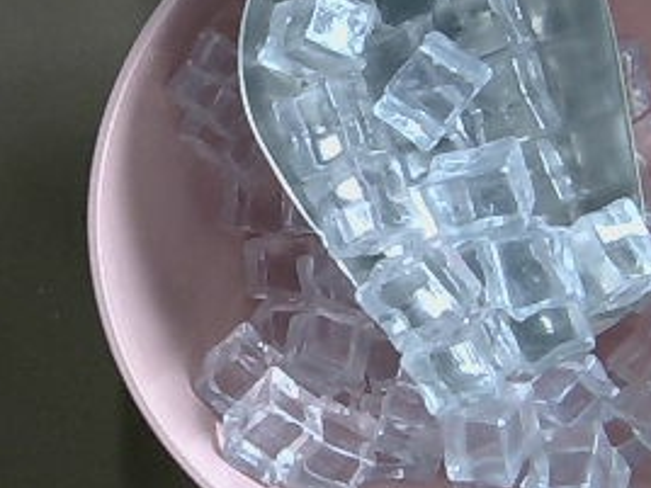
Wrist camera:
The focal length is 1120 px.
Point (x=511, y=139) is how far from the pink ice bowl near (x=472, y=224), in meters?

Best guess: 0.024 m.

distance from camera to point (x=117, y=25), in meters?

Roughly 0.401 m from the viewpoint.

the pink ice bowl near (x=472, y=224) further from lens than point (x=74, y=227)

No

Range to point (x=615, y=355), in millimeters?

338 mm, roughly.

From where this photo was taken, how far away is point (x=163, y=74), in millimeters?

320 mm or so.

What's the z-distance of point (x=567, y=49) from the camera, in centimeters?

It's 31.1 cm away.

